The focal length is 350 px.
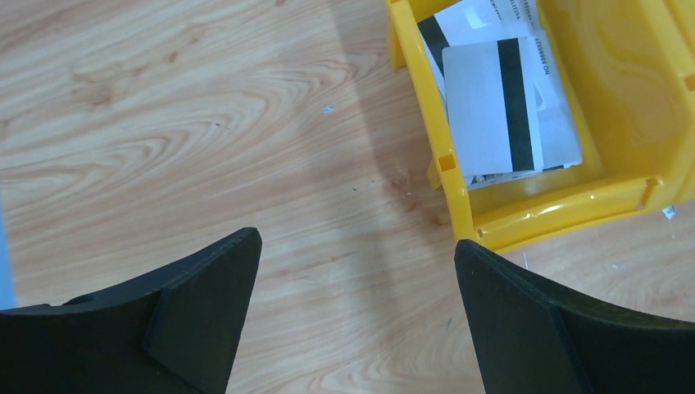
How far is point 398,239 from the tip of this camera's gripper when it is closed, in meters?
0.100

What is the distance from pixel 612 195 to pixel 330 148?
0.568 feet

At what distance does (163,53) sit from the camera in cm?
28.1

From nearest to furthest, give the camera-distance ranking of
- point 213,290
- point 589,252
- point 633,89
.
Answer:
point 213,290 < point 633,89 < point 589,252

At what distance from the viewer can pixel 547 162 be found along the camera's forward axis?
21.6 centimetres

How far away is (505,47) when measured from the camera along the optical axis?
8.81 inches

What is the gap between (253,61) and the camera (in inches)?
10.61

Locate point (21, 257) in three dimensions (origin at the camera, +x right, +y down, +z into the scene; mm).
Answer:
(-271, 46, 285)

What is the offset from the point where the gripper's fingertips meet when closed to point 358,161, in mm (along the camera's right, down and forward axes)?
(4, -46, 103)

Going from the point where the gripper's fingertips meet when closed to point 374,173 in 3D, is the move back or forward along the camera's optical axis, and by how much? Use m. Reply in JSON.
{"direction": "forward", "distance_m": 0.101}

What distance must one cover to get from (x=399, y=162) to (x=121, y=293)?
19.1 centimetres

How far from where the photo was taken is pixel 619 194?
187mm

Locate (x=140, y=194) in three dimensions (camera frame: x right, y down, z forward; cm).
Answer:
(-16.6, -0.4, 27.4)

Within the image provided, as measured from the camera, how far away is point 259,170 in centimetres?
26.2

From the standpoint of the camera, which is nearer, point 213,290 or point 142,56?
point 213,290

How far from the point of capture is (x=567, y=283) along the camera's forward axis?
22.7 centimetres

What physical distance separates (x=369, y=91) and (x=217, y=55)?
124mm

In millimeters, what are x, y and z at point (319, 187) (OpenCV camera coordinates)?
(-25, -9, 255)

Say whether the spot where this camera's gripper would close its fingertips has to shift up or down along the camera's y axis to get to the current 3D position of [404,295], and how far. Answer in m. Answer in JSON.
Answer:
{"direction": "down", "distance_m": 0.046}

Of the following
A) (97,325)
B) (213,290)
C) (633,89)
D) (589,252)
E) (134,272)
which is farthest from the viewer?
(134,272)

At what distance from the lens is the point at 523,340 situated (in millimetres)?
89

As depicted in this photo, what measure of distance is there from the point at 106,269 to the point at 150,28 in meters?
0.196

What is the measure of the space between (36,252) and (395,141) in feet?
0.986

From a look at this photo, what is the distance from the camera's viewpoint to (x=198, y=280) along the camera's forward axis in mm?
99

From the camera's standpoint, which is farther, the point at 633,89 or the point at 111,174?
the point at 111,174

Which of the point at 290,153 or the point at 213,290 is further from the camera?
the point at 290,153

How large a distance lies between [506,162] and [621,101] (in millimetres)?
65
